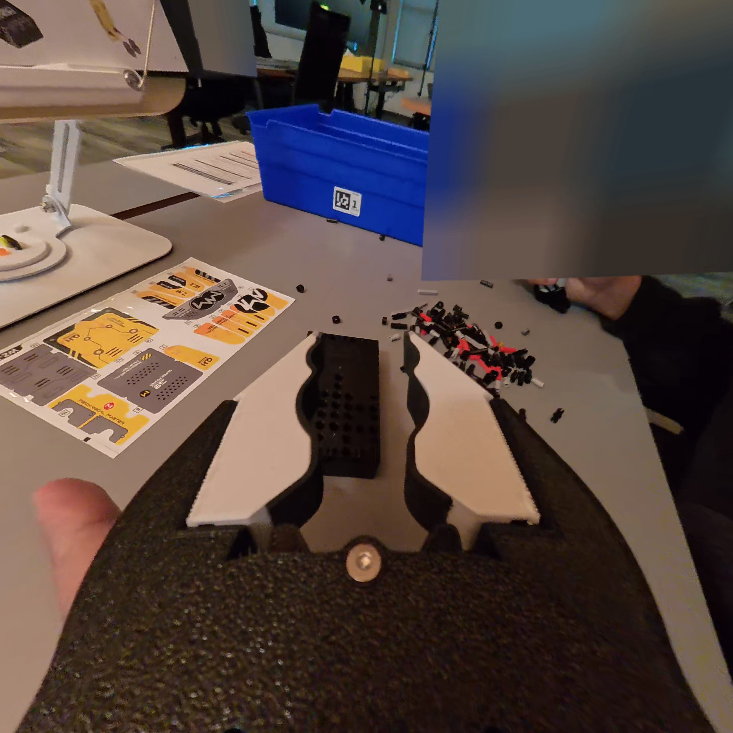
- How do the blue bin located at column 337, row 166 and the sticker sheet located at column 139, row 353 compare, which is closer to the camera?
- Should be the sticker sheet.
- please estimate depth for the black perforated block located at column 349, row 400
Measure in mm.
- Close to 201 mm.
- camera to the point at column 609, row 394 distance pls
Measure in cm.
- Somewhere near 28.4 cm.
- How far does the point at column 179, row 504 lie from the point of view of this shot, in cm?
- 6.5 cm or so.
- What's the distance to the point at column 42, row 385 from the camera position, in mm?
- 200 mm from the camera.
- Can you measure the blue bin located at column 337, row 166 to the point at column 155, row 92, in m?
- ~0.203 m
